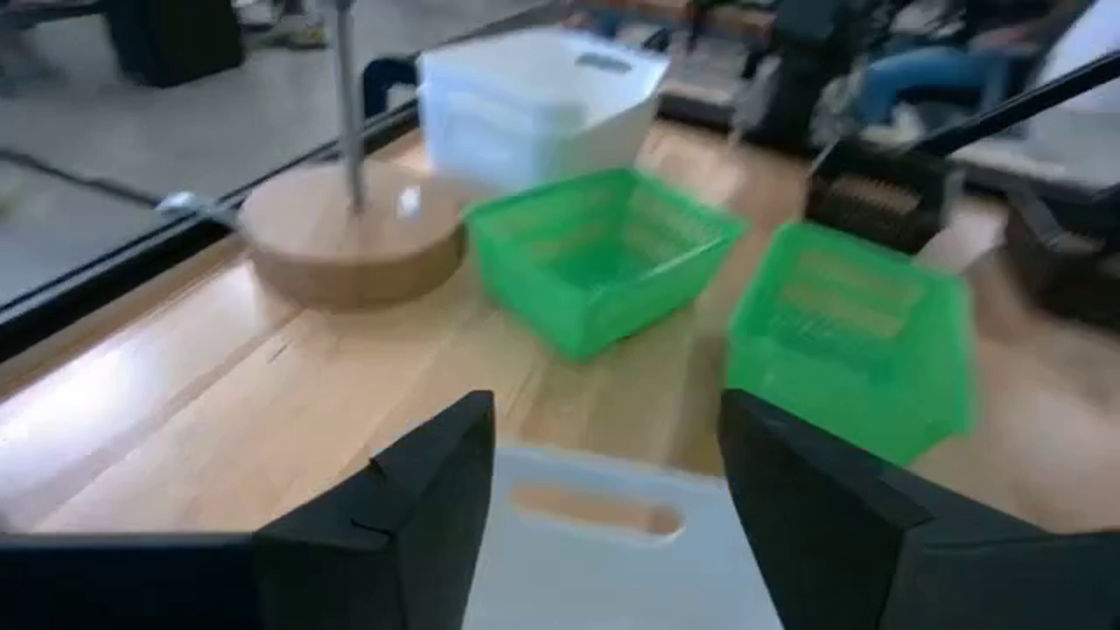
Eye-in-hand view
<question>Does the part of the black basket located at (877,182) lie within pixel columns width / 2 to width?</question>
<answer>yes</answer>
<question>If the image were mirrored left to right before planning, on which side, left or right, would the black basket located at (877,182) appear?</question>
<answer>left</answer>
